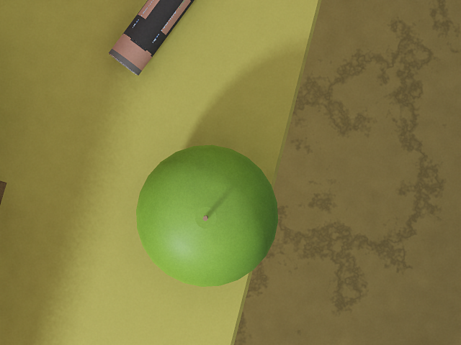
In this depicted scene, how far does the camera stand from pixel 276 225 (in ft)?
1.90

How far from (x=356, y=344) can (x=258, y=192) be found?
835mm

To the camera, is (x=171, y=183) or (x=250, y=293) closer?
(x=171, y=183)

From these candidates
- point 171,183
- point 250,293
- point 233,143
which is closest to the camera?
point 171,183

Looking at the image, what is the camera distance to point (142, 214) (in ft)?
1.86

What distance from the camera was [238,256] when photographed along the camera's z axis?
55.9cm

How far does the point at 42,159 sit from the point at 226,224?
131mm

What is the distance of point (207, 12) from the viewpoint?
0.62 meters

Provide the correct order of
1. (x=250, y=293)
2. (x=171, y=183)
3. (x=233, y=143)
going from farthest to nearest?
(x=250, y=293)
(x=233, y=143)
(x=171, y=183)

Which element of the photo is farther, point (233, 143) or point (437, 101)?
point (437, 101)

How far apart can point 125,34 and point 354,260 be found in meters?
0.81

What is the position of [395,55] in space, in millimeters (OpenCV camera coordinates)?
(208, -147, 1362)

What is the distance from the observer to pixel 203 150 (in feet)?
1.87

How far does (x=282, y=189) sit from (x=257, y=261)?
0.79m

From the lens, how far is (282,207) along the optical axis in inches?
53.56

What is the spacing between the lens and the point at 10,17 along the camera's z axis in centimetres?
62.2

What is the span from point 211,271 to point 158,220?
0.125 feet

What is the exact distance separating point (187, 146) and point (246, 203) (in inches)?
3.13

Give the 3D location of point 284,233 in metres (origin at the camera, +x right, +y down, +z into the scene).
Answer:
(0.068, 0.076, 1.360)

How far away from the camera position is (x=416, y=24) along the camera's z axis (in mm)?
1362

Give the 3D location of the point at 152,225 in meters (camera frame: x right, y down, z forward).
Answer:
(-0.040, 0.027, 0.561)

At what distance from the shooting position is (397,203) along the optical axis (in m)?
1.36

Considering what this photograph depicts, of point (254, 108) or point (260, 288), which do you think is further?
point (260, 288)
